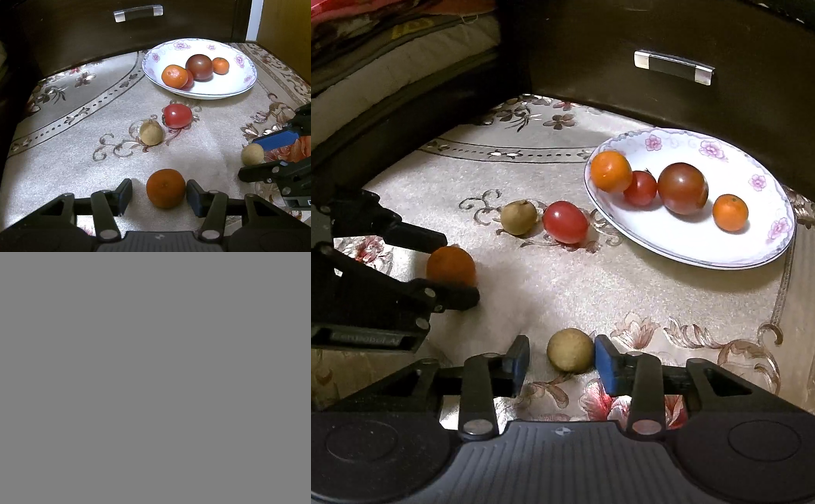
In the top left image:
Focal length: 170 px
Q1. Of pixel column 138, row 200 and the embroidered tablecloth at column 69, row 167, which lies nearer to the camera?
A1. Pixel column 138, row 200, by the look of it.

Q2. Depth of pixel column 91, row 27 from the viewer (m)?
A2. Close to 0.274 metres.

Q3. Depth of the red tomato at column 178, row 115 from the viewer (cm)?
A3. I'd estimate 19.0 centimetres.

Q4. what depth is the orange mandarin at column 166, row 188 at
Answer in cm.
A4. The camera is 13.1 centimetres from the orange mandarin at column 166, row 188.

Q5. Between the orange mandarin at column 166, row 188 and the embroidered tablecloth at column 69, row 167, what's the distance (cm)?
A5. roughly 11.6 centimetres

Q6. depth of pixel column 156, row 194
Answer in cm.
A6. It's about 13.1 centimetres away.

